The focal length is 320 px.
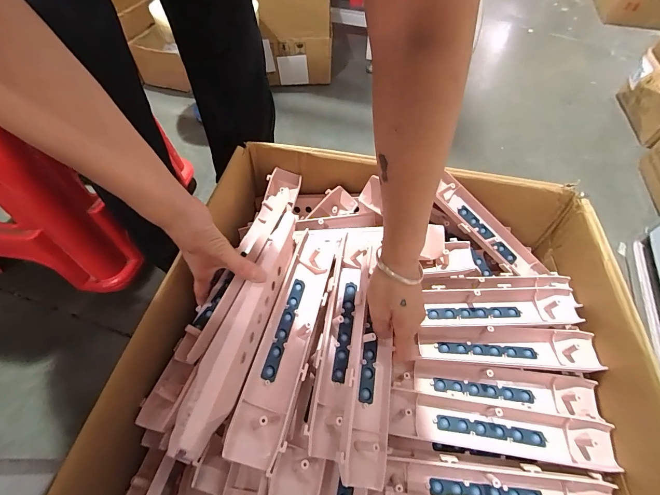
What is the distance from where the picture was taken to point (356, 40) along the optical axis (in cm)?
134.2

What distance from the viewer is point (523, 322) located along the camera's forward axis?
0.444 metres

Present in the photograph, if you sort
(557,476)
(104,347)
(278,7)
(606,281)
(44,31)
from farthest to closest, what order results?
(278,7)
(104,347)
(606,281)
(557,476)
(44,31)

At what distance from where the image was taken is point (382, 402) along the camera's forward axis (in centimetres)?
35.8

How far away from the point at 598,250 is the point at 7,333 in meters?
1.056

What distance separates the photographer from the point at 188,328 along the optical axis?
384 mm

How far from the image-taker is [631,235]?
0.775m

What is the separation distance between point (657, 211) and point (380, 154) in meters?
1.001

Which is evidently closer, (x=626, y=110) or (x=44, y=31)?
(x=44, y=31)

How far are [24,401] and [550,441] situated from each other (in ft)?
2.678

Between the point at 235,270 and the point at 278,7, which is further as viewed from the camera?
the point at 278,7

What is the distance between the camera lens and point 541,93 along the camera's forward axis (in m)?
1.285

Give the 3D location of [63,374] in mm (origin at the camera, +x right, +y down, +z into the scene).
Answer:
(-498, 238, 598)

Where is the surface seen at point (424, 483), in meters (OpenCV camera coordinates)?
(0.110, 0.275, 0.373)

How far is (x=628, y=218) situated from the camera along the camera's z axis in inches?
31.95

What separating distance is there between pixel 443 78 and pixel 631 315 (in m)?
0.376

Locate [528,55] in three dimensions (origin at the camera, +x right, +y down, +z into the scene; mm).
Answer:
(863, -832, 1388)

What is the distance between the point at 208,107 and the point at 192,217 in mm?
349

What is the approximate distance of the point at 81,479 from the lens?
0.967 ft

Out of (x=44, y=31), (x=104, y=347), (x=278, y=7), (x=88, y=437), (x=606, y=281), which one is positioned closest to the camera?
(x=44, y=31)

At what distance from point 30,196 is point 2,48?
37.5 centimetres

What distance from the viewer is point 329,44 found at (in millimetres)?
1077

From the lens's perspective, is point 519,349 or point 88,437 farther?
point 519,349
